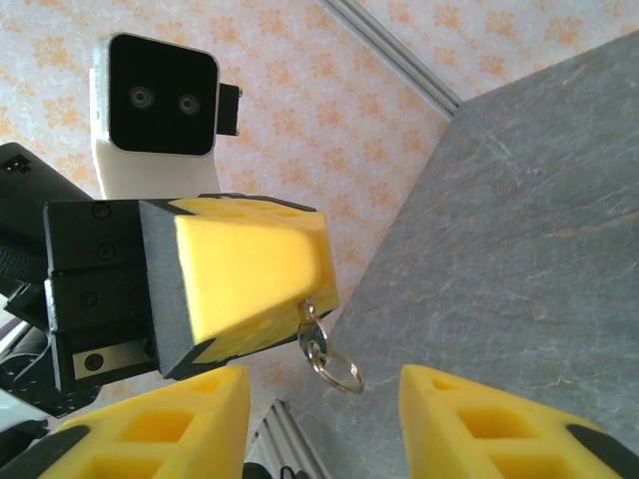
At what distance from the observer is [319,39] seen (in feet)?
2.526

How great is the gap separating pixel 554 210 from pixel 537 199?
0.037m

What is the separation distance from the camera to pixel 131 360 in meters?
0.144

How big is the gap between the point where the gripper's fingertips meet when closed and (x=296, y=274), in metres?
0.027

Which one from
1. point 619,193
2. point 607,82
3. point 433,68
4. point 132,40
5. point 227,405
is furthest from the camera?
point 433,68

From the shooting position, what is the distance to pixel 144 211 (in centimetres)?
12.8

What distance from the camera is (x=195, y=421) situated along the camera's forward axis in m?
0.067

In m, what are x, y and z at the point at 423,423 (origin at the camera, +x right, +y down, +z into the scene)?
(0.019, 0.036, 0.074)

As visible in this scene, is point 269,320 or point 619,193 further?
point 619,193

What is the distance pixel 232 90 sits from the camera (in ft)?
0.566

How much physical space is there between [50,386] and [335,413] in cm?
43.4

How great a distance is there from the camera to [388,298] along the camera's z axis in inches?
25.22

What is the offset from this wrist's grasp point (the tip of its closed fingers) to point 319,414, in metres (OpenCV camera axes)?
(-0.008, 0.249, 0.526)

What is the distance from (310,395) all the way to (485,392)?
65.0 cm

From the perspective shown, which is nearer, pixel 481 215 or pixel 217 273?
pixel 217 273

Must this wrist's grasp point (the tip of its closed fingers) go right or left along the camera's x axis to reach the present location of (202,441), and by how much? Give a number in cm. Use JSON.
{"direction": "left", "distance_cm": 2.0}

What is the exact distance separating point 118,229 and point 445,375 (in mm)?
119

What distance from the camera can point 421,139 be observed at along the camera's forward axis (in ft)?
2.820

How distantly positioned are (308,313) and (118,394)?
2.255 ft

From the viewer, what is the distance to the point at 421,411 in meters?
0.075

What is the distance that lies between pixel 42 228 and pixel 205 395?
0.162m

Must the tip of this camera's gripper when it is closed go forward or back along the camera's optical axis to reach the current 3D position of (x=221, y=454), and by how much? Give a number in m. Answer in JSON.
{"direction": "back", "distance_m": 0.022}

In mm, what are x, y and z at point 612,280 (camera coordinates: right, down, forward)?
(261, 40, 349)

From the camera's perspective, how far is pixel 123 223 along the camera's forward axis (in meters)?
0.141

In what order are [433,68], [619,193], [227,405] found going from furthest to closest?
[433,68], [619,193], [227,405]

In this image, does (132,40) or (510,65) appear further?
(510,65)

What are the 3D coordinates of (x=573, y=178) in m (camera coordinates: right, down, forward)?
(0.293, -0.068, 0.453)
